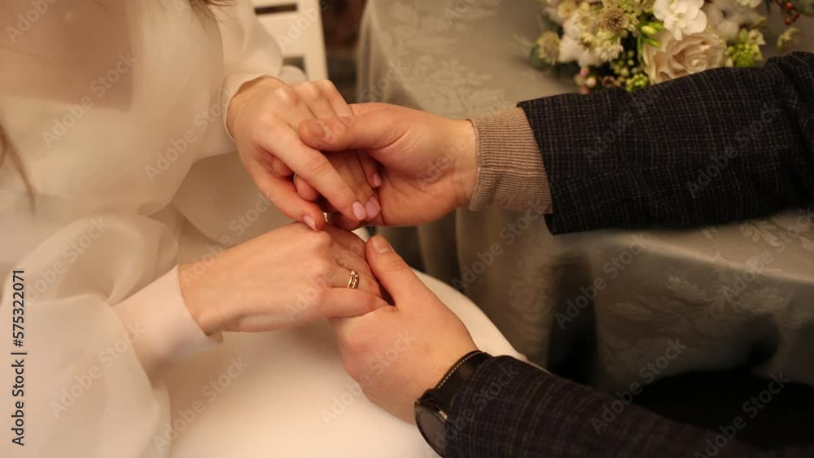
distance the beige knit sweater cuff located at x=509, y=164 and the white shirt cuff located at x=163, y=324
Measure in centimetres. 25.8
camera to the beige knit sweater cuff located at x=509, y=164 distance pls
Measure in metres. 0.543
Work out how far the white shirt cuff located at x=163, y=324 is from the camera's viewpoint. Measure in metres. 0.475
